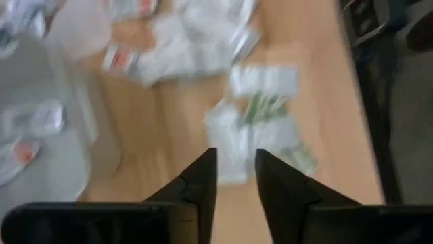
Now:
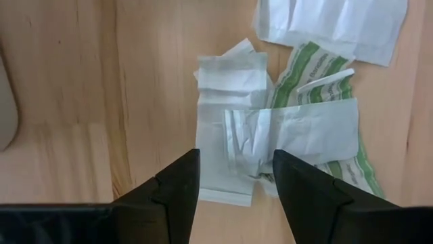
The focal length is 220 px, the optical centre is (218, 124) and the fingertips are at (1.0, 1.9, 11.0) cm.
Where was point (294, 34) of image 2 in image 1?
[247, 89]
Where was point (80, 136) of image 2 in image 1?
[151, 163]
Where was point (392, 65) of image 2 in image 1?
[298, 93]
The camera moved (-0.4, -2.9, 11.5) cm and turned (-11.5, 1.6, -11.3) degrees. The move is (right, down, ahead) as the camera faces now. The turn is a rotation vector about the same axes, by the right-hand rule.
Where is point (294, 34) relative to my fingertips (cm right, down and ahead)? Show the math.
In image 1: (247, 89)
Lens distortion: small
Corrected for the turn = (247, 89) rotated by (11.5, -1.6, 11.3) degrees = (253, 48)
Parallax in x = 253 - 294 = -41 px
Pixels from centre = 253 - 218 = 35 px
Depth = (focal length × move right - pixels from centre × move ahead) / parallax = (220 × (-0.4) - 35 × 11.5) / (-41) = (-88 - 402.5) / (-41) = -490.5 / (-41) = 12.0 cm
Right of the camera = (x - centre x) × depth / focal length = (294 - 218) × 12.0 / 220 = 4.1 cm
Down from the camera = (y - centre y) × depth / focal length = (34 - 124) × 12.0 / 220 = -4.9 cm
From the fingertips = (right, down, depth) - fingertips = (4.1, -4.9, 12.0) - (1.0, 1.9, 11.0) = (3.1, -6.8, 1.0) cm
If I closed now, would that point be between the fingertips? no
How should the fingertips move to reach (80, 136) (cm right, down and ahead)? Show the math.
In image 1: (151, 163)
Lens distortion: small
Corrected for the turn = (151, 163) rotated by (11.5, -1.6, 11.3) degrees = (143, 104)
Parallax in x = 143 - 80 = 63 px
Pixels from centre = 143 - 218 = -75 px
Depth = (focal length × move right - pixels from centre × move ahead) / parallax = (220 × (-0.4) - (-75) × 11.5) / 63 = (-88 - (-862.5)) / 63 = 774.5 / 63 = 12.3 cm
Right of the camera = (x - centre x) × depth / focal length = (80 - 218) × 12.3 / 220 = -7.7 cm
Down from the camera = (y - centre y) × depth / focal length = (136 - 124) × 12.3 / 220 = 0.7 cm
From the fingertips = (right, down, depth) - fingertips = (-7.7, 0.7, 12.3) - (1.0, 1.9, 11.0) = (-8.7, -1.2, 1.3) cm
If I closed now, would that point be between the fingertips? no
